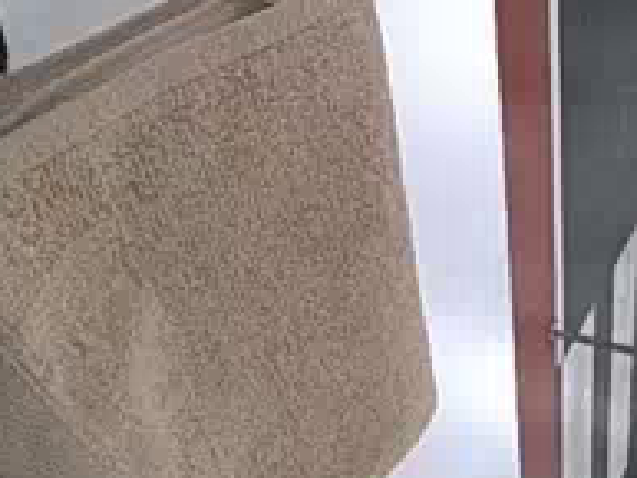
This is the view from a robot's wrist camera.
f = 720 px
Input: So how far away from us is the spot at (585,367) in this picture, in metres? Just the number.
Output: 4.14
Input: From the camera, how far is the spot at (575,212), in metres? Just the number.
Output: 3.58
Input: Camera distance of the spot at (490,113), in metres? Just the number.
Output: 0.44
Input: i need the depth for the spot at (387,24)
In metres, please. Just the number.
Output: 0.34
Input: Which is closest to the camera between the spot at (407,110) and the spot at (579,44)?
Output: spot at (407,110)
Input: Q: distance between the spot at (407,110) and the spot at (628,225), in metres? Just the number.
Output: 4.56
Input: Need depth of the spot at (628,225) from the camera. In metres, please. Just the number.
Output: 4.52
